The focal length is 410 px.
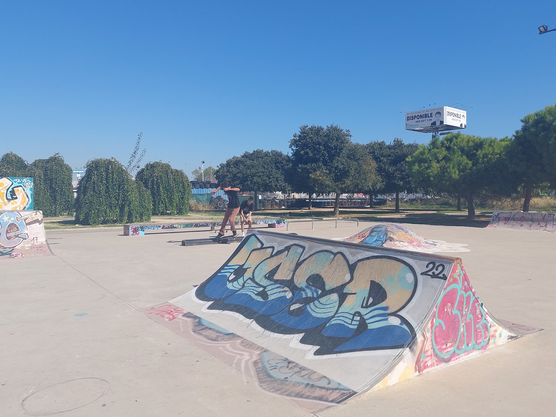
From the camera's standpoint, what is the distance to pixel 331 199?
61786 millimetres

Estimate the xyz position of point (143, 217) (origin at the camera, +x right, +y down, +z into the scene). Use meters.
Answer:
(-8.67, 0.58, 26.77)

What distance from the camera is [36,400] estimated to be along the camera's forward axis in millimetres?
3756

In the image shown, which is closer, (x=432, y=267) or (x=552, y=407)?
(x=552, y=407)

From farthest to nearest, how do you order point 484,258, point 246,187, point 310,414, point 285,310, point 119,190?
1. point 246,187
2. point 119,190
3. point 484,258
4. point 285,310
5. point 310,414

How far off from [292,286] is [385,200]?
55345 mm

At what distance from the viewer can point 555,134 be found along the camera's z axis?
19.9m

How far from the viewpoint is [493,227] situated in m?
21.9

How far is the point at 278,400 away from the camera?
363 cm

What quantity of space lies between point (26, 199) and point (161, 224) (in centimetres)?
670

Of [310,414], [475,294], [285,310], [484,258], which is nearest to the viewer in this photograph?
[310,414]

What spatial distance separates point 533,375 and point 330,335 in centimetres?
210

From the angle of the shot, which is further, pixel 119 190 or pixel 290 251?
pixel 119 190

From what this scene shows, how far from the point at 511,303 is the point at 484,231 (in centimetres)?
1508

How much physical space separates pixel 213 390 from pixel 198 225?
16.9 meters

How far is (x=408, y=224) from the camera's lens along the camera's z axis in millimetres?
25443

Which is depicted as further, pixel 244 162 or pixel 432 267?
pixel 244 162

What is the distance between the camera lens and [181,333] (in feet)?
18.1

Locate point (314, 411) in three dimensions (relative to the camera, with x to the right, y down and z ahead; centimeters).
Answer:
(31, 170, 341)

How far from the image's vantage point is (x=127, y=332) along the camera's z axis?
5565 mm

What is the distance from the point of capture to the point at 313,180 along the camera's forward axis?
32.5 meters

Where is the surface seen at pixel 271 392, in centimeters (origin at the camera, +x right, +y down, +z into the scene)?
(-5, 171, 379)

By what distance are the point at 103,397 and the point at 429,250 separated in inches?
470
